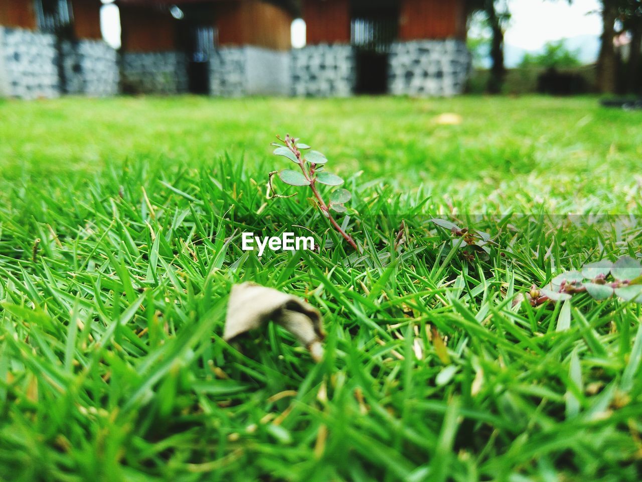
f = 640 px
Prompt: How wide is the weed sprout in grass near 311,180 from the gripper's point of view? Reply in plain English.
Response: The weed sprout in grass near 311,180 has a width of 3.4 cm.

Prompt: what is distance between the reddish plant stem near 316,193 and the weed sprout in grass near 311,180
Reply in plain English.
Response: A straight line from the reddish plant stem near 316,193 to the weed sprout in grass near 311,180 would be 0.7 cm long.

